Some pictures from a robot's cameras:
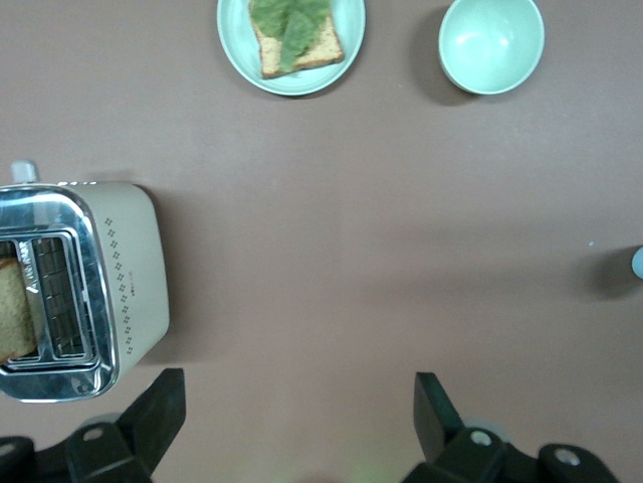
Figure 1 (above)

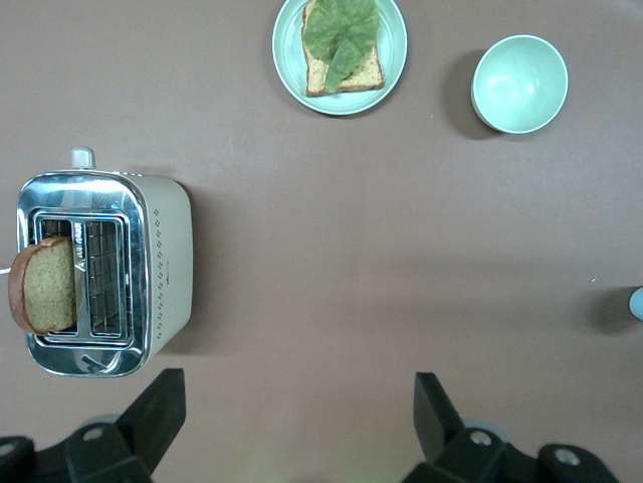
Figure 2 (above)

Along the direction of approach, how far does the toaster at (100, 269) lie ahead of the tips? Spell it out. Thirty centimetres
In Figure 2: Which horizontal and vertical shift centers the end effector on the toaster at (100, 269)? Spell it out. Left twenty-six centimetres, then up one centimetre
